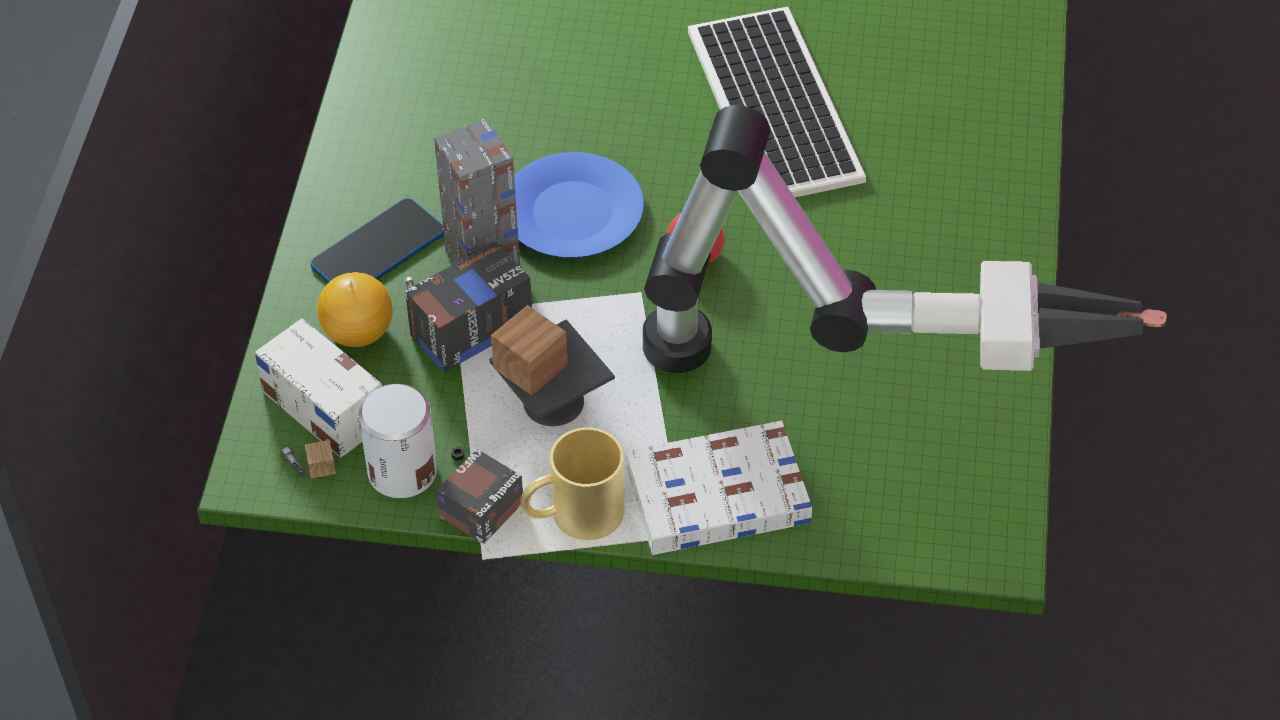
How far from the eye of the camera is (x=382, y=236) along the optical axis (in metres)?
2.828

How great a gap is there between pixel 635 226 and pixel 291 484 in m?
0.509

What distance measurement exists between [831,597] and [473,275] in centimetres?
96.5

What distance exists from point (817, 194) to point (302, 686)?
1039mm

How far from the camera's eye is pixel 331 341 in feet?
8.993

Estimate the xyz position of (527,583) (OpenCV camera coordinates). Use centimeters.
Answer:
(-15.8, 31.4, 345.5)

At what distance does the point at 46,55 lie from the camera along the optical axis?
412.9 centimetres

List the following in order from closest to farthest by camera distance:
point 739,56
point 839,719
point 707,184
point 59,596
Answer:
point 707,184 → point 59,596 → point 739,56 → point 839,719

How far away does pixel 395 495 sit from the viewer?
2.596 metres

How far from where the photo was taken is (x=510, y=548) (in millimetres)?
2562

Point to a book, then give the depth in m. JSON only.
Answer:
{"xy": [718, 487], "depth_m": 2.575}

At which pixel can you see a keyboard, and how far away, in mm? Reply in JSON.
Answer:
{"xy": [783, 92], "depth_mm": 2958}

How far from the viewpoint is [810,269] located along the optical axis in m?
2.498

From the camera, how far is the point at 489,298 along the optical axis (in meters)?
2.674

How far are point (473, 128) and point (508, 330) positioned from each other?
0.798 ft

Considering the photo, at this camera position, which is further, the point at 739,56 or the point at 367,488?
the point at 739,56

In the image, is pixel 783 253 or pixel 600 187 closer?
pixel 783 253

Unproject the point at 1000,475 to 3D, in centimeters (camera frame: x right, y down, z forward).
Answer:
(38.4, 12.3, 261.9)

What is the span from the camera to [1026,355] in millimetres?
2462
